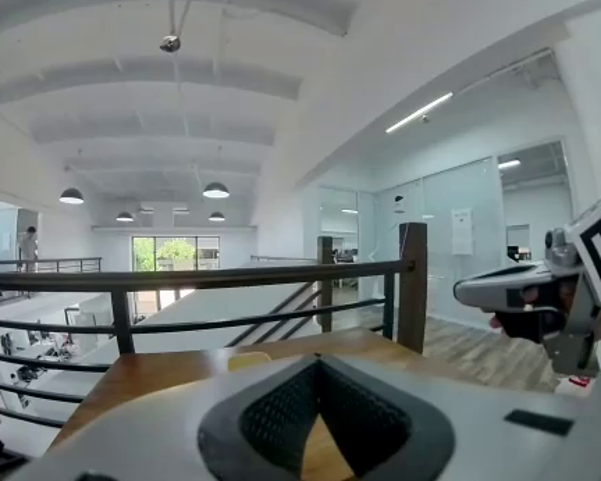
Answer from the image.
Tell which is farther away: the wooden post at (413,287) or the tabletop at (152,378).

The wooden post is more distant.

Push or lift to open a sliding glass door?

Push

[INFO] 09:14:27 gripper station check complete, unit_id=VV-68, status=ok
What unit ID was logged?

VV-68

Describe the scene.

This is an upper level of a bright, white-walled indoor space with a dark railing overlooking a lower floor. A brown wooden surface sits in front of the railing, and there are glass-walled rooms to the right. Dome-shaped lamps hang from the ceiling, and greenery shows through the far windows.

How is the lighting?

Bright, with daylight and ceiling lights

